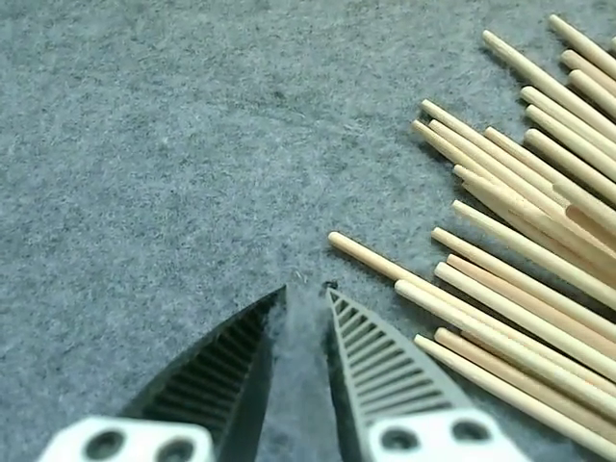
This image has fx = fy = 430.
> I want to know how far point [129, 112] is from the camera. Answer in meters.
Point [129, 112] sits about 0.23 meters away.
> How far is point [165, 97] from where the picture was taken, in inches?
Estimated at 9 inches.
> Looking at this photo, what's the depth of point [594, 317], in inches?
6 inches or so.
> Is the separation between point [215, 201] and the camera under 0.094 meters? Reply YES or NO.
NO
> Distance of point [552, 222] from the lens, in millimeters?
Roughly 161 millimeters from the viewpoint.
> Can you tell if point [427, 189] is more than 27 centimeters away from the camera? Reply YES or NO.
NO
